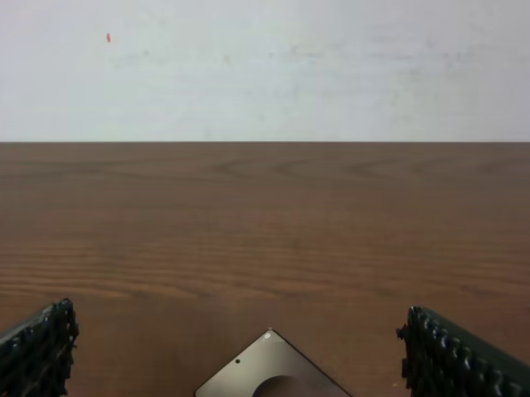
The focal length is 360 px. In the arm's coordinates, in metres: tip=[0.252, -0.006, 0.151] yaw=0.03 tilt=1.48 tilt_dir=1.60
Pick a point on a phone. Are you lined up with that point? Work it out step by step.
Phone: pixel (271, 371)
Where the gripper would land if lowered straight down: below the image
Gap right in the image ~ 0.018 m
Gap up in the image ~ 0.087 m
Image right, in the arm's axes = (cos(yaw), sin(yaw)) = (cos(0.03), sin(0.03)) = (1.000, 0.030)
Image up, in the arm's axes = (-sin(yaw), cos(yaw)) = (-0.030, 1.000)
Move = gap right * image right + gap up * image up = 0.018 * (1.000, 0.030) + 0.087 * (-0.030, 1.000) = (0.015, 0.088) m
Target = tip + move = (0.252, -0.006) + (0.015, 0.088) = (0.267, 0.082) m
Length of the move = sqrt(0.015**2 + 0.088**2) = 0.089 m
Lined up (within 0.02 m)? 0.089 >= 0.02, so no
